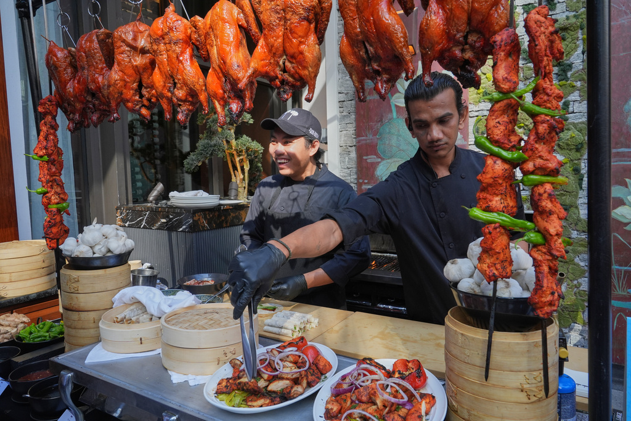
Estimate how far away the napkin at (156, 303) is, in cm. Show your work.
Edges: (116, 294), (198, 304)
Actual size ≈ 26.0 cm
Apparent size = √((198 - 116)² + (304 - 294)²) = 83 px
Focal length ≈ 420 px
Distance = focal length × actual size / apparent size = 420 × 26.0 / 83 = 131.6 cm
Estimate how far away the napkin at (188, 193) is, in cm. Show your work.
Edges: (169, 193), (208, 193)
Actual size ≈ 23.3 cm
Apparent size = 208 - 169 = 39 px
Distance = focal length × actual size / apparent size = 420 × 23.3 / 39 = 250.9 cm
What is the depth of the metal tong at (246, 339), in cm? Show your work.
Edges: (240, 244), (252, 378)
Actual size ≈ 30.3 cm
Apparent size = √((252 - 240)² + (378 - 244)²) = 135 px
Distance = focal length × actual size / apparent size = 420 × 30.3 / 135 = 94.3 cm
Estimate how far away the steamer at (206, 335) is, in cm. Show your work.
Edges: (161, 339), (241, 339)
Actual size ≈ 21.5 cm
Apparent size = 241 - 161 = 80 px
Distance = focal length × actual size / apparent size = 420 × 21.5 / 80 = 112.9 cm
